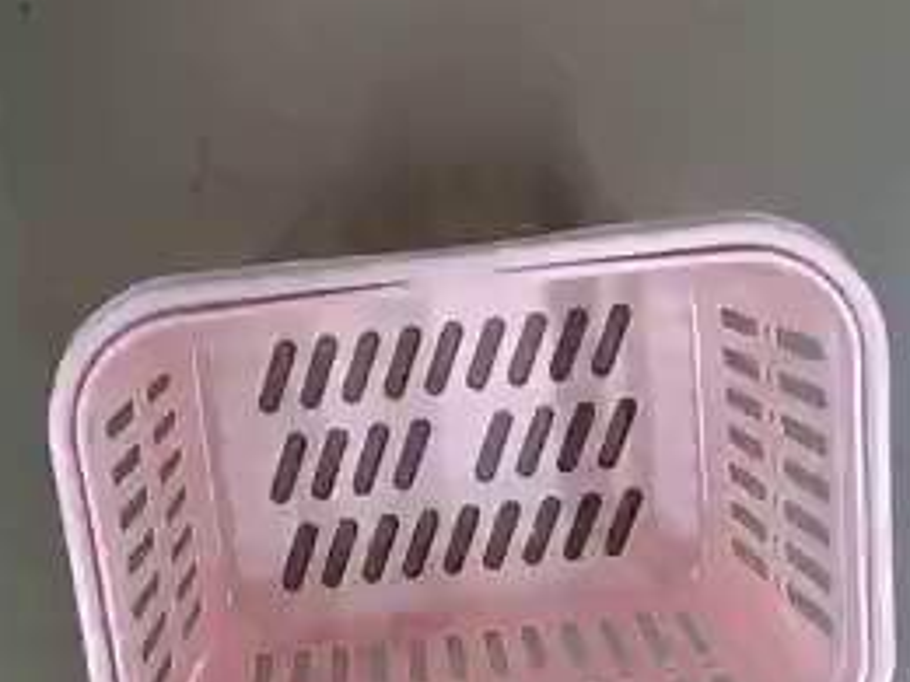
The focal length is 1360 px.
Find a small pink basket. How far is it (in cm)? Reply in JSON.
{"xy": [488, 533], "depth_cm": 61.2}
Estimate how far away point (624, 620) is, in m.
0.590
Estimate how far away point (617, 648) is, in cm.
56.7
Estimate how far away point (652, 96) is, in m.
0.567
